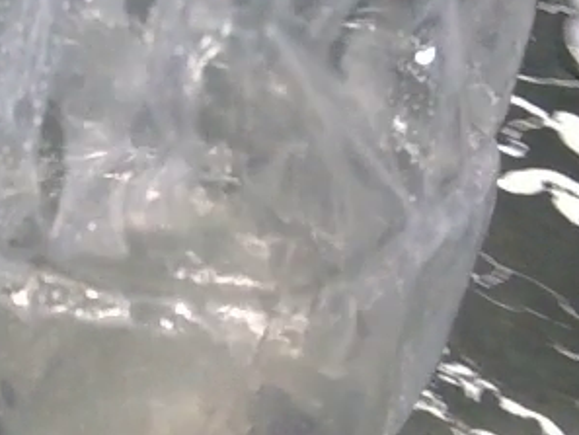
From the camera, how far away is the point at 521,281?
442 millimetres

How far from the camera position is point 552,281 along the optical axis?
444mm

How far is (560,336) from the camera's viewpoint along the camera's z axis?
429 mm

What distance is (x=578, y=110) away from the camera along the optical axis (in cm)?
50.0

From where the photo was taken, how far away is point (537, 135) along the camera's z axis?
1.605 ft

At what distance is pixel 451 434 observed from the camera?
15.66 inches

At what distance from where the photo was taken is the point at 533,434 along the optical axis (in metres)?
0.402
